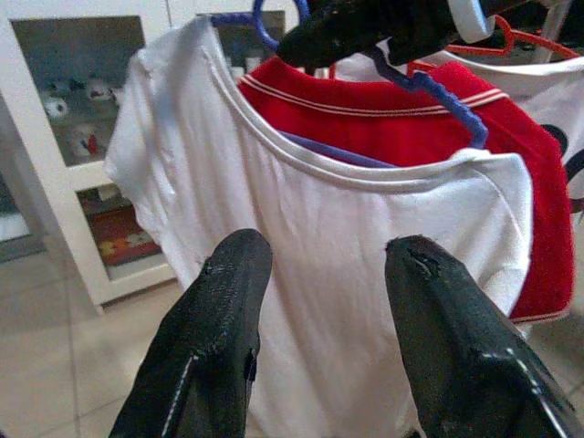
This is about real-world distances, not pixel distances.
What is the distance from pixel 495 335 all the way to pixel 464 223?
19.5 cm

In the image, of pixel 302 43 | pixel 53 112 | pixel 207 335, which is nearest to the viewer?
pixel 207 335

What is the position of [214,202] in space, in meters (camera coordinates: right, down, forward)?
(-0.081, -0.023, 0.379)

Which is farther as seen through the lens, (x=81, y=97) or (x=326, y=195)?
(x=81, y=97)

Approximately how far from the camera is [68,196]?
3.013ft

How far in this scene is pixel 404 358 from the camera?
89 mm

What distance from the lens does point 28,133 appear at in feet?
2.707

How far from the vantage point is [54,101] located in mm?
863

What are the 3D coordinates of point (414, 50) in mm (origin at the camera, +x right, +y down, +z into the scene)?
(64, -93, 195)

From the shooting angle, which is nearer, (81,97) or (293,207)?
(293,207)

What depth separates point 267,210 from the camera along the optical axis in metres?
0.328

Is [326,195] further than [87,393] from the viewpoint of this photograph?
No

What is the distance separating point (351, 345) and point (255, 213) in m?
0.149

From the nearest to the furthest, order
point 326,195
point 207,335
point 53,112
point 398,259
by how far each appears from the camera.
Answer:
point 207,335 → point 398,259 → point 326,195 → point 53,112

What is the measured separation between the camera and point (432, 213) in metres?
0.243

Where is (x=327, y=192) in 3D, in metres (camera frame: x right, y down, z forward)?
(0.025, -0.025, 0.286)

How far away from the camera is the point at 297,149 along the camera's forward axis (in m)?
0.284

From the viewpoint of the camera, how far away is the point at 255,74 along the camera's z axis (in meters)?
0.380

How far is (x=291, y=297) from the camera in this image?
1.180 feet

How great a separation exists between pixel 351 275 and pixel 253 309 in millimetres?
230

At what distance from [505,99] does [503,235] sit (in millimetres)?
153

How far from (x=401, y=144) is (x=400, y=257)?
285 millimetres

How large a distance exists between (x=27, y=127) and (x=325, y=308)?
2.753ft
